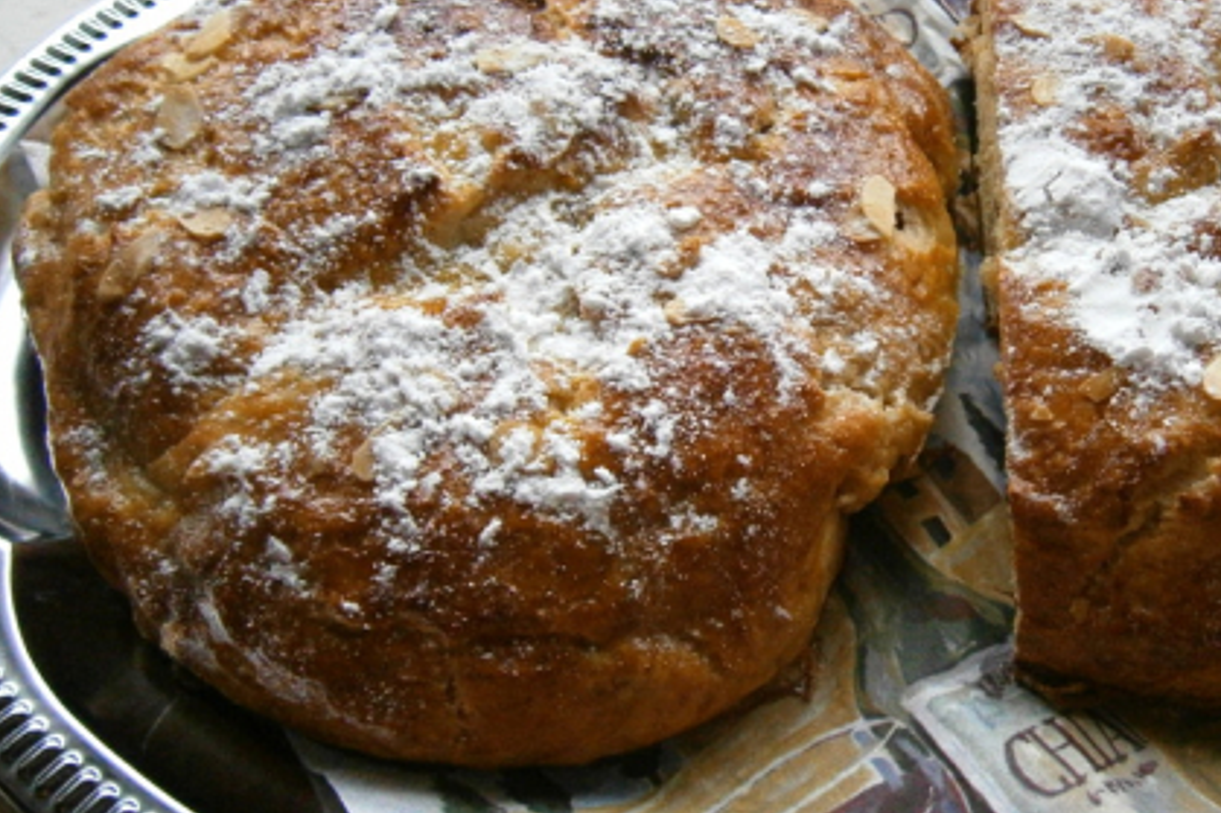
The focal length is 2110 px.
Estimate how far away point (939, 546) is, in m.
0.490
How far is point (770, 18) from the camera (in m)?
0.514
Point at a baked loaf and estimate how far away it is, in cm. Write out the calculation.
Location: (491, 336)
Opposite edges: (53, 450), (945, 214)
Apparent span = √((945 − 53)² + (450 − 214)²) = 923 px
Actual span ≈ 20.0 cm
Depth = focal length × actual span ÷ apparent span = 2110 × 20.0 ÷ 923 = 45.7 cm
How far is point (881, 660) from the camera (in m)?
0.471
